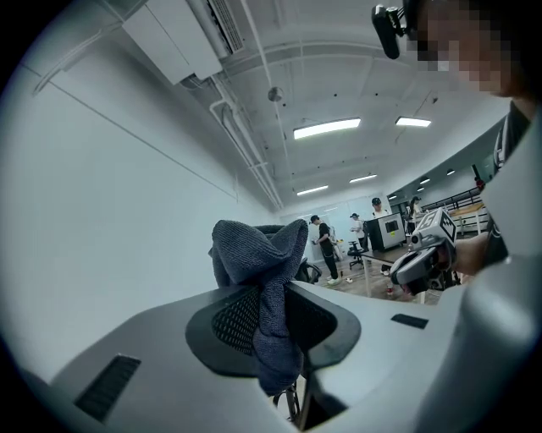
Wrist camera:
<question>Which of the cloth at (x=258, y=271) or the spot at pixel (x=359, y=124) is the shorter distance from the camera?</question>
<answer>cloth at (x=258, y=271)</answer>
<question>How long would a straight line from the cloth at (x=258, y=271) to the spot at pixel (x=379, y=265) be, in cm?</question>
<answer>393.8</answer>
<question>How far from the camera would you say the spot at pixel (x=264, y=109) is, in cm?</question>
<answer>201.6</answer>
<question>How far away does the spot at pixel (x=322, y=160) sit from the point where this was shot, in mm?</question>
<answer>4119</answer>
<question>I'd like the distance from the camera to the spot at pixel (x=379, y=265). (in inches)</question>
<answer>101.0</answer>
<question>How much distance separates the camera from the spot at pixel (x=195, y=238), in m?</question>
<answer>1.089</answer>
